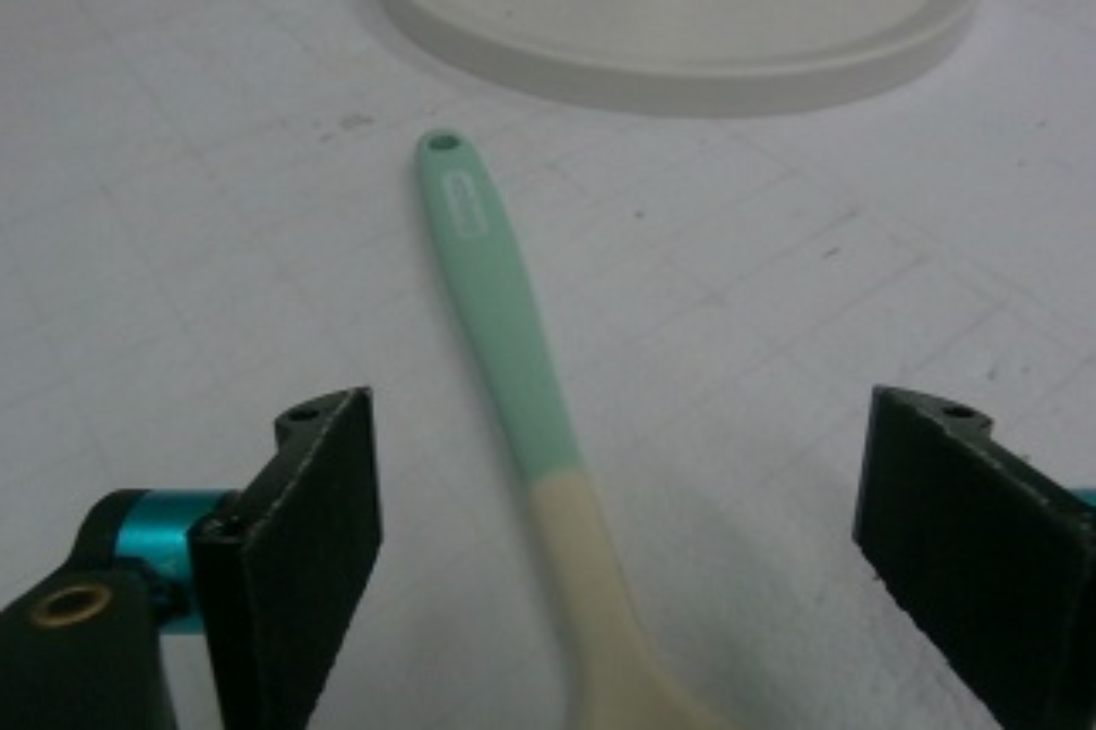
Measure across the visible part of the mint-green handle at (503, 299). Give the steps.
True size ≈ 1.6 cm
Edge pixels: (460, 314), (530, 290)
Apparent size = √((530 − 460)² + (314 − 290)²) = 74 px
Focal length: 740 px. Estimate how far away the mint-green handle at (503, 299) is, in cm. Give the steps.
Distance from the camera = focal length × true size / apparent size = 740 × 1.6 / 74 = 16.0 cm
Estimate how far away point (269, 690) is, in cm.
6.6
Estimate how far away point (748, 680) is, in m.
0.111
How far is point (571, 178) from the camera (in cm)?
18.6
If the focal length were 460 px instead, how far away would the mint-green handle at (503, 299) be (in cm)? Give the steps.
Distance from the camera = focal length × true size / apparent size = 460 × 1.6 / 74 = 9.9 cm
